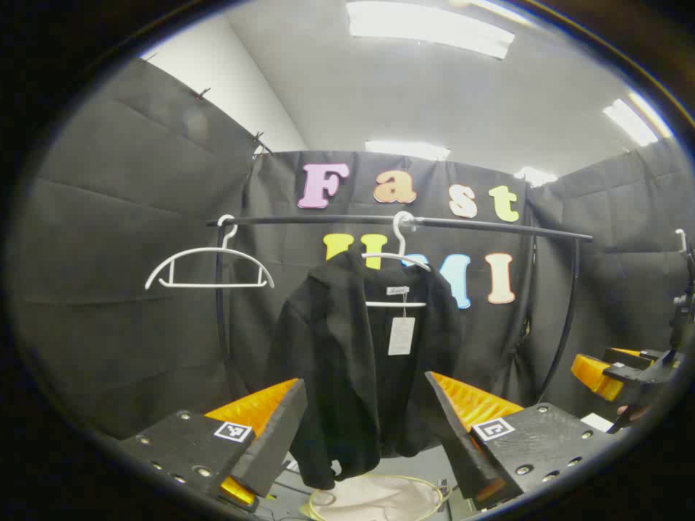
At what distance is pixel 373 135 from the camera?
271.2 centimetres

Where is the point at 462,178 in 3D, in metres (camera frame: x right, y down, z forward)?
(0.615, -0.509, 1.061)

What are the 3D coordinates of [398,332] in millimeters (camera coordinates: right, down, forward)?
(102, 167, 440)

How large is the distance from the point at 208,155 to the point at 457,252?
138.7cm

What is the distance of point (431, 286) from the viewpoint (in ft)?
1.479

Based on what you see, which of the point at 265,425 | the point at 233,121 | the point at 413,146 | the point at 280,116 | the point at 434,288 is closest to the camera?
the point at 265,425

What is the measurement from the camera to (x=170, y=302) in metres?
0.759

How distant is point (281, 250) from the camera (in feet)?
3.925

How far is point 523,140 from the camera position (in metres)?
1.893

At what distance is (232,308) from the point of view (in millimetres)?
1125

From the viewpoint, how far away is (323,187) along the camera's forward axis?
4.165ft

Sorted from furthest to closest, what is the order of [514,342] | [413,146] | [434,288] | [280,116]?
[413,146] → [280,116] → [514,342] → [434,288]

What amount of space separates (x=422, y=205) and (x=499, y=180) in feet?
1.537

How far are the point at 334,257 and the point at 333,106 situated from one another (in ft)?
9.192

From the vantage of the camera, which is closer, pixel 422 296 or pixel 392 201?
pixel 422 296

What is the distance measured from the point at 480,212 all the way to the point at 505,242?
8.51 inches

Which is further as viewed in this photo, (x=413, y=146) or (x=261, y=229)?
(x=413, y=146)

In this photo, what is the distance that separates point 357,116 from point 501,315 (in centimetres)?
285.0

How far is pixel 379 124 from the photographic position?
8.154ft

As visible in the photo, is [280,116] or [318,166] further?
[280,116]

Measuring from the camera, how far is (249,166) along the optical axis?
1.283m

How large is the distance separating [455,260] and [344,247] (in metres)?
0.560

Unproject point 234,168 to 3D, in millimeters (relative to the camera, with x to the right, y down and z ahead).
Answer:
(-675, -618, 1152)
